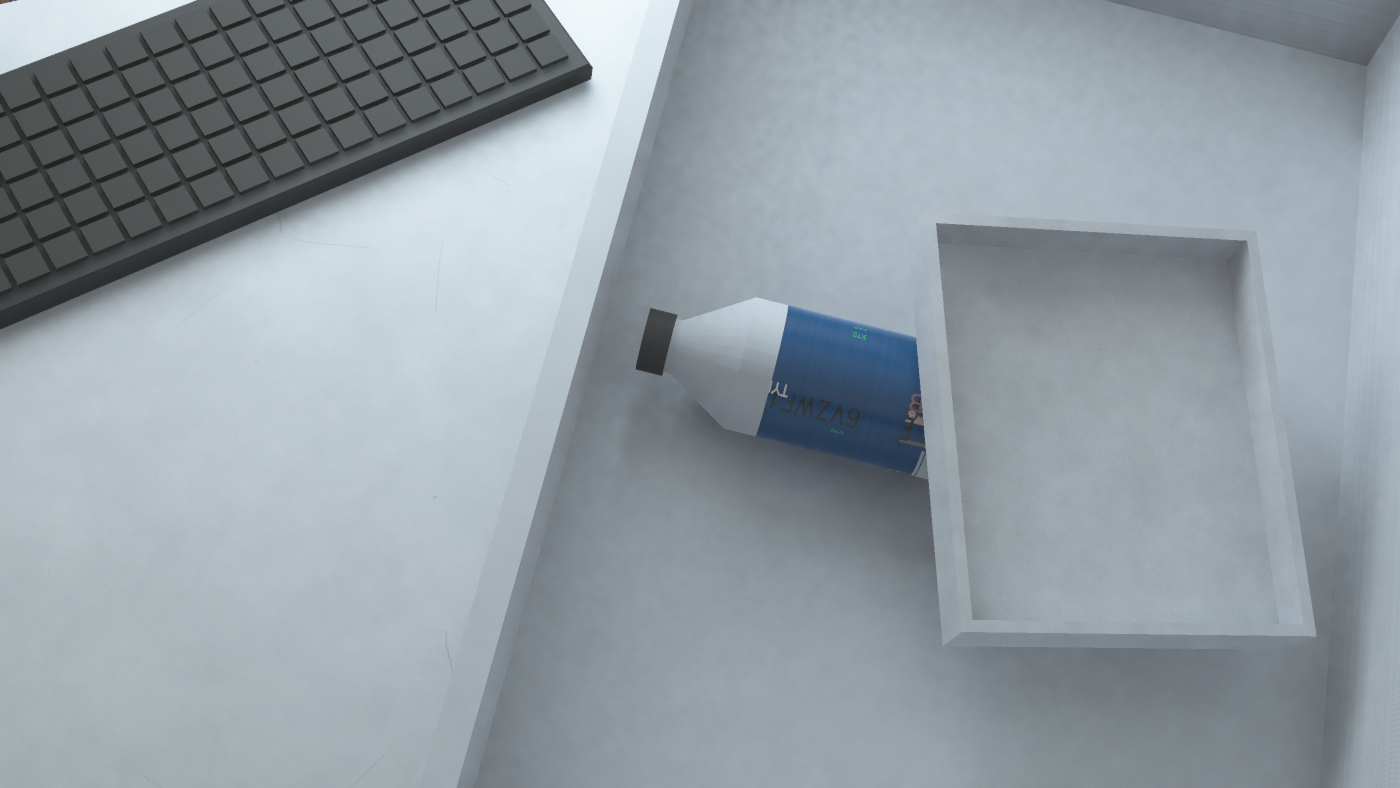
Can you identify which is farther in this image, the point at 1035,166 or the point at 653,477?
the point at 1035,166

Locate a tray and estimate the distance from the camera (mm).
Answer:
[1104,437], 990 mm

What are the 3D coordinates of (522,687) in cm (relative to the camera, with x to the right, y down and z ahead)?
(-7.9, 13.1, 95.6)

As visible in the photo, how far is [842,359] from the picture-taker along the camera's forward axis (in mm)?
987

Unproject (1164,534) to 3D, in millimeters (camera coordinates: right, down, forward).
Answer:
(212, 64, 980)

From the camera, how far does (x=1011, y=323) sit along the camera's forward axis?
1.00 metres

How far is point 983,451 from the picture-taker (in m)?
0.97

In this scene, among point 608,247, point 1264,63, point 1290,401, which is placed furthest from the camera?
point 1264,63

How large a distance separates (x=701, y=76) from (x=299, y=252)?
0.773ft

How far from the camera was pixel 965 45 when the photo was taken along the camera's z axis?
3.842 ft

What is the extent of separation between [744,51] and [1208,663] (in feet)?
1.32

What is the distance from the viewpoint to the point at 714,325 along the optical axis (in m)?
1.00

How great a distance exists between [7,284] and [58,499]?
109 millimetres

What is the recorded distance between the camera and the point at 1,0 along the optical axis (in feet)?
7.33

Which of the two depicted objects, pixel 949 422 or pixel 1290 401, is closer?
pixel 949 422

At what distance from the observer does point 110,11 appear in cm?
111.3

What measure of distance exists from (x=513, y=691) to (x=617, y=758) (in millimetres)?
55

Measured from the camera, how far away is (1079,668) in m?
1.00
